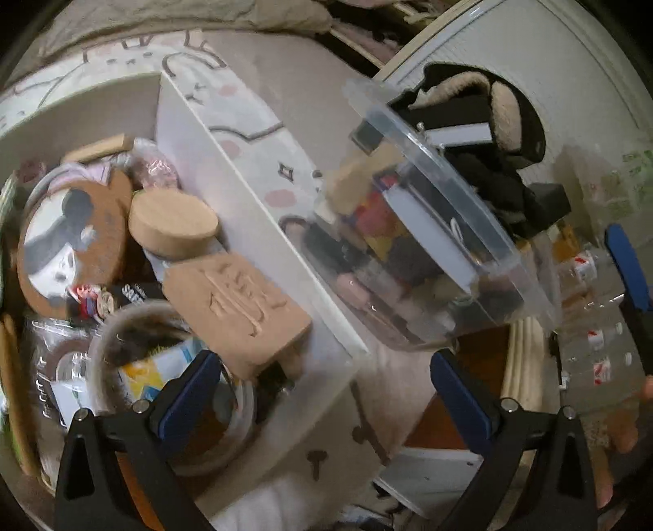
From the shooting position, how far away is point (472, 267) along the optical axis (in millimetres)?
149

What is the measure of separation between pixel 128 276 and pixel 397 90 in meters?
0.282

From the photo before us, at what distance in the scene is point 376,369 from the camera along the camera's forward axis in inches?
10.59

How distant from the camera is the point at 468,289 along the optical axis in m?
0.145

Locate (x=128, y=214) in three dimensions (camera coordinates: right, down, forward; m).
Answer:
(-0.131, -0.044, 0.127)

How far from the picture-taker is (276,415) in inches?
5.50

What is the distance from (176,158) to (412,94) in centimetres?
24.4

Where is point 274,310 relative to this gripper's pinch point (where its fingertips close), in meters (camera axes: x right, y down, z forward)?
(-0.029, -0.017, 0.014)

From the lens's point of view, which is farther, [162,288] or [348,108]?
[348,108]

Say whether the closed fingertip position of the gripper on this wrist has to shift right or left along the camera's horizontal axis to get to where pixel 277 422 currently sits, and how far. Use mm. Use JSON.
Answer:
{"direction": "left", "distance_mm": 27}

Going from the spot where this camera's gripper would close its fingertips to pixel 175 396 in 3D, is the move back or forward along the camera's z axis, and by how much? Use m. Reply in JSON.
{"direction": "back", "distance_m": 0.061}

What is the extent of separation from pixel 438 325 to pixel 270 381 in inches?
6.58

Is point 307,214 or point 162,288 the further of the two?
point 307,214

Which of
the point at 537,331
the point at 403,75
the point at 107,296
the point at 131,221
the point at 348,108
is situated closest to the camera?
the point at 107,296

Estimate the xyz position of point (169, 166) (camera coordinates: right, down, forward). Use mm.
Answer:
(-142, -105, 182)

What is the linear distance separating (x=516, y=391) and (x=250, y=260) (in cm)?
27.6

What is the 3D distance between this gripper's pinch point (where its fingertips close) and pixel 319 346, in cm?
3.2

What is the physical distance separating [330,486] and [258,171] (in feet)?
1.245

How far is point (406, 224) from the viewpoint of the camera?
0.149m

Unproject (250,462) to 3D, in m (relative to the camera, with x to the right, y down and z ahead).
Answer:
(-0.036, 0.090, 0.096)

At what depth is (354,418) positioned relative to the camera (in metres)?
0.229

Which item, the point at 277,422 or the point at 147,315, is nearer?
the point at 147,315

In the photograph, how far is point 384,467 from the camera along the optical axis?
22.5 cm

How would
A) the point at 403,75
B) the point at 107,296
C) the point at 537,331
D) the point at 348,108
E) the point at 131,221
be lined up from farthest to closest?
the point at 403,75, the point at 348,108, the point at 537,331, the point at 131,221, the point at 107,296

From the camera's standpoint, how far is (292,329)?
0.469 ft

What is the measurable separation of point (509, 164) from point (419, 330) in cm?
21.1

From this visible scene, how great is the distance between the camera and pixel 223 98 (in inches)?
12.30
